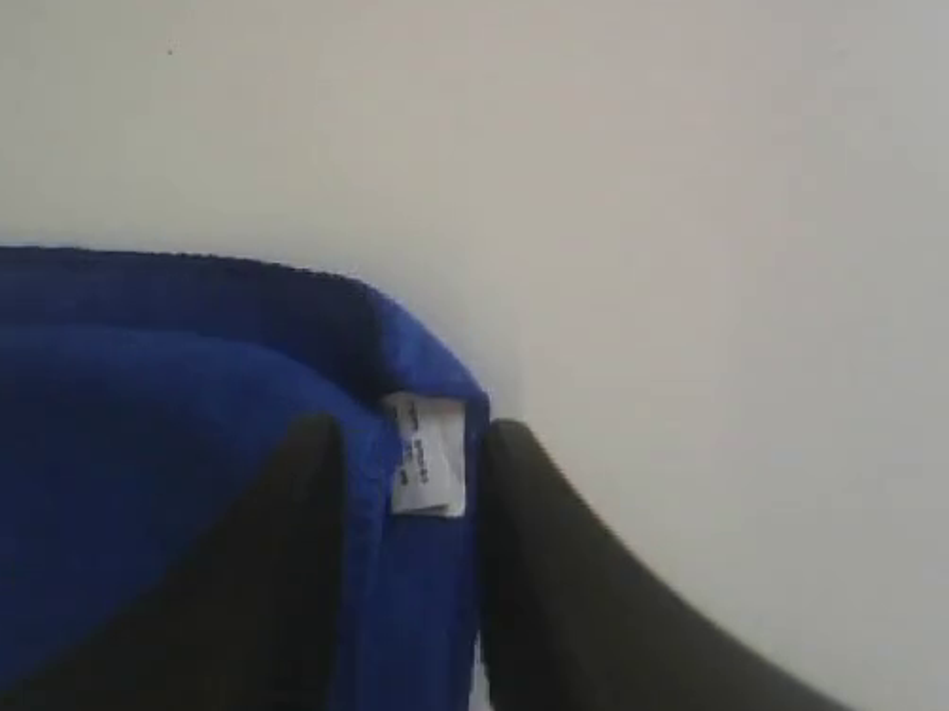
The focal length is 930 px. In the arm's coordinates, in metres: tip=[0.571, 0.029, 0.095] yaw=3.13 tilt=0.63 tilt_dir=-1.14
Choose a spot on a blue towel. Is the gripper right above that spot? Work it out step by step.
Blue towel: at (33, 422)
Spot straight below the gripper: (521, 470)
Error right in the image: about -0.121 m
Error up in the image: about 0.010 m
Image right, in the arm's axes = (cos(yaw), sin(yaw)) = (cos(3.13), sin(3.13)) = (-1.000, 0.012)
Image up, in the arm's axes = (-sin(yaw), cos(yaw)) = (-0.012, -1.000)
Move = error right * image right + error up * image up = -0.121 * (-1.000, 0.012) + 0.010 * (-0.012, -1.000) = (0.121, -0.011) m
New position = tip + move = (0.571, 0.029) + (0.121, -0.011) = (0.692, 0.018) m
Distance to move = sqrt(0.121^2 + (-0.011)^2) = 0.121 m
Lined up (within 0.02 m)? 0.121 >= 0.02, so no
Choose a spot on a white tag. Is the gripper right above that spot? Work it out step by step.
White tag: at (431, 475)
Spot straight below the gripper: (521, 470)
Error right in the image: about -0.019 m
Error up in the image: about -0.001 m
Image right, in the arm's axes = (cos(yaw), sin(yaw)) = (cos(3.13), sin(3.13)) = (-1.000, 0.012)
Image up, in the arm's axes = (-sin(yaw), cos(yaw)) = (-0.012, -1.000)
Move = error right * image right + error up * image up = -0.019 * (-1.000, 0.012) + (-0.001) * (-0.012, -1.000) = (0.019, 0.001) m
New position = tip + move = (0.571, 0.029) + (0.019, 0.001) = (0.590, 0.030) m
Distance to move = sqrt(0.019^2 + 0.001^2) = 0.019 m
Lined up (within 0.02 m)? 0.019 < 0.02, so yes
